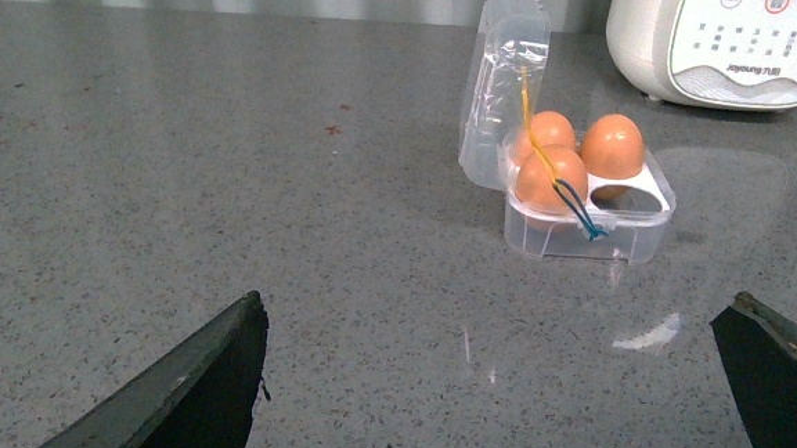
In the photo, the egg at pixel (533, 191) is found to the right of the gripper.
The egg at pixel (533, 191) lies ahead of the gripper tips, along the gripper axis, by 7.8 inches.
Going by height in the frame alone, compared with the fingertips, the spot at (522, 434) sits lower.
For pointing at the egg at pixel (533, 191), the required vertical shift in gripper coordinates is down.
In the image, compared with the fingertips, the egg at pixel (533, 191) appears higher.
